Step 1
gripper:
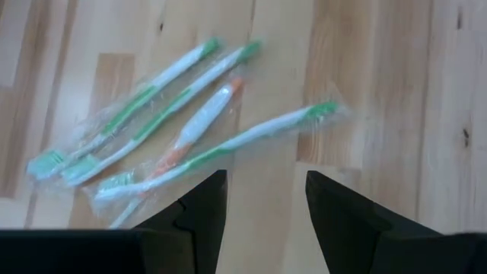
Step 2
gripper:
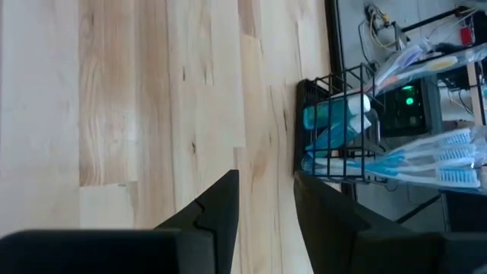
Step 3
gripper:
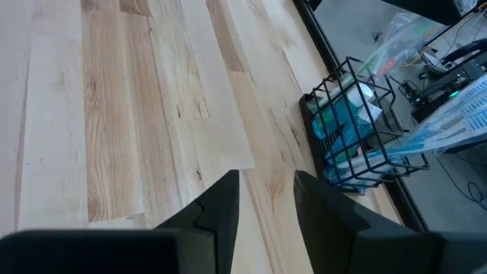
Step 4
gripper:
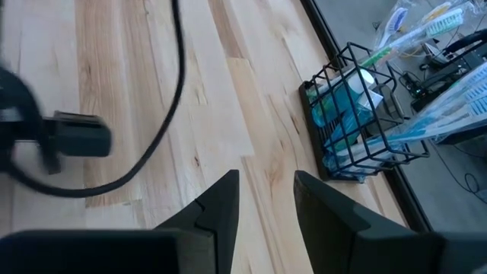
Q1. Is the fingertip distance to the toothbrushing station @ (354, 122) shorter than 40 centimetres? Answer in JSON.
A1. {"answer": true}

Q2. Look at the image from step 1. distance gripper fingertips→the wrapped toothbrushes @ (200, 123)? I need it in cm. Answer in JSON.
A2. {"answer_cm": 9.0}

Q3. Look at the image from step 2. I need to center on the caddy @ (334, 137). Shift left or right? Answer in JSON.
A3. {"answer": "right"}

